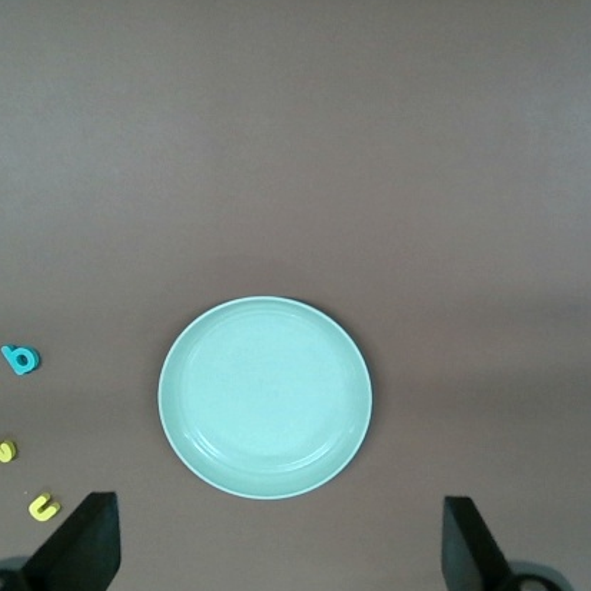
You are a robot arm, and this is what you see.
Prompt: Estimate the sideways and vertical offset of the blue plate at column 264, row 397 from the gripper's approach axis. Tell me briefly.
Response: You'd move 4.2 centimeters left and 7.0 centimeters down.

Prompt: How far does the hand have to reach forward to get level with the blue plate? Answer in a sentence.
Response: Along where the gripper points, the separation between its tips and the blue plate is 36.7 centimeters.

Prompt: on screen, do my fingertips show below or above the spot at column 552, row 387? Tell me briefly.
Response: In the shot, the fingertips are below the spot at column 552, row 387.

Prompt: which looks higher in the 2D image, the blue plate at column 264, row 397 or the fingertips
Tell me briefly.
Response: The blue plate at column 264, row 397 is higher in the 2D image.

